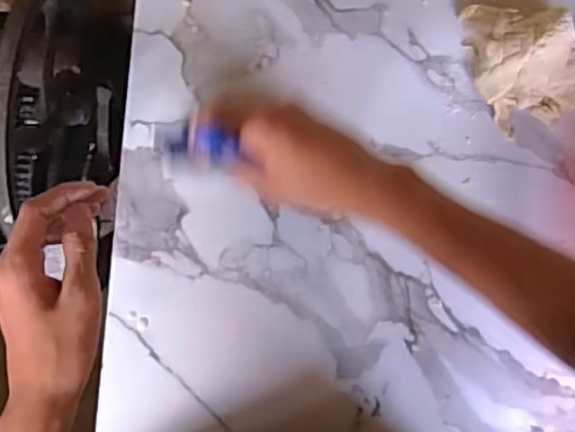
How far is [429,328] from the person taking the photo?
63.2 cm

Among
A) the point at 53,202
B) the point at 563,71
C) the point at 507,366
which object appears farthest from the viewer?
the point at 507,366

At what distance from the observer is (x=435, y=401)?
63.4 centimetres

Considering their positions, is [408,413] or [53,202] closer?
[53,202]

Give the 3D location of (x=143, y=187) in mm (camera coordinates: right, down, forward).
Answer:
(-136, -29, 601)

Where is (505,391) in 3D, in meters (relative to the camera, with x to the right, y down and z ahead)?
(0.224, 0.178, 0.644)

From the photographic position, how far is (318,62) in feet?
1.983

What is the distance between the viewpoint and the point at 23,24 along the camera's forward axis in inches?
18.62

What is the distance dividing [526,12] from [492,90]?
88mm

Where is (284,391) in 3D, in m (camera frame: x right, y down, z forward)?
(-0.001, 0.169, 0.629)

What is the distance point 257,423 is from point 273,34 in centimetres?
37.9

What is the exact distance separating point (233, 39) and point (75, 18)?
18.2cm

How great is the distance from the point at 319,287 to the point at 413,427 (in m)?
0.168

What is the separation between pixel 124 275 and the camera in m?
0.610

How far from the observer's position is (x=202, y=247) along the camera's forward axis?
610mm

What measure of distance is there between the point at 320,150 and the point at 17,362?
0.232 m

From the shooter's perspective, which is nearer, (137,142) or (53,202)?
(53,202)

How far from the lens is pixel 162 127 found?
598mm

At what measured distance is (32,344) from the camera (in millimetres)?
401

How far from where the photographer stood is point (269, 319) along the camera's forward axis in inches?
24.51

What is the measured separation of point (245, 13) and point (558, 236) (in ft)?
1.284

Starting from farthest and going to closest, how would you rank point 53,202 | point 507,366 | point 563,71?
point 507,366
point 563,71
point 53,202
